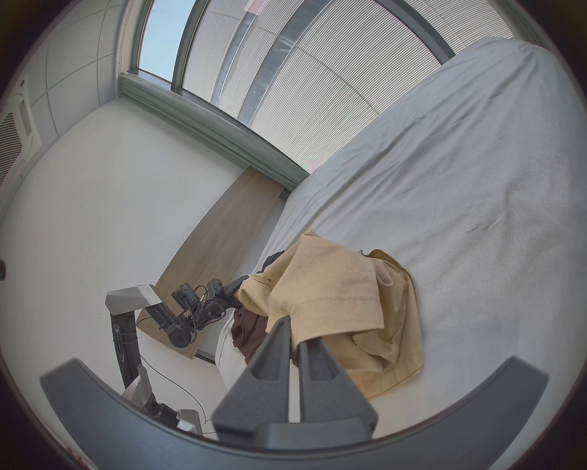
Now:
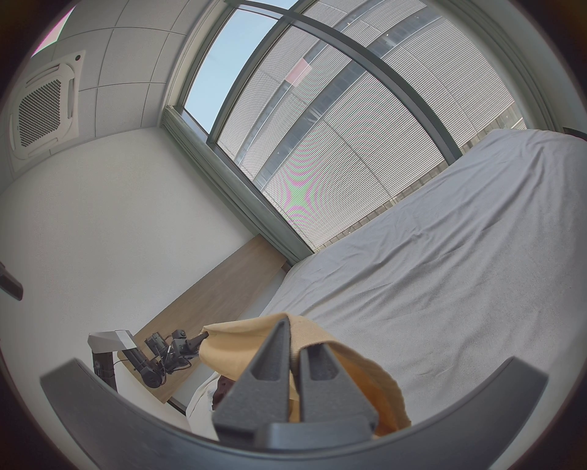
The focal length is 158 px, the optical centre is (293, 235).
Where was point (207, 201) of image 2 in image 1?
[187, 147]
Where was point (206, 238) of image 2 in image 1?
[195, 183]
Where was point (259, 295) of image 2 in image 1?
[263, 226]
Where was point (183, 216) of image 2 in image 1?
[166, 169]
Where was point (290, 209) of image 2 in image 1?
[277, 132]
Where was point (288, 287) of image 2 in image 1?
[290, 210]
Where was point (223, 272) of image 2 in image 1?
[220, 211]
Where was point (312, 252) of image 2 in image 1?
[309, 174]
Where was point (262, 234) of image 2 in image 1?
[253, 167]
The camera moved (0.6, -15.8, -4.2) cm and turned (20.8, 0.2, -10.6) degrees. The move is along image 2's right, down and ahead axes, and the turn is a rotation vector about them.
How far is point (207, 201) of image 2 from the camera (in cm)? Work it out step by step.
Same point in image 1: (187, 147)
Lens distortion: too large to triangulate
Depth by eye ≈ 147.2 cm
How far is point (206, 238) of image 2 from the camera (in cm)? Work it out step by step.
Same point in image 1: (195, 183)
Lens distortion: too large to triangulate
Depth by eye ≈ 126.7 cm
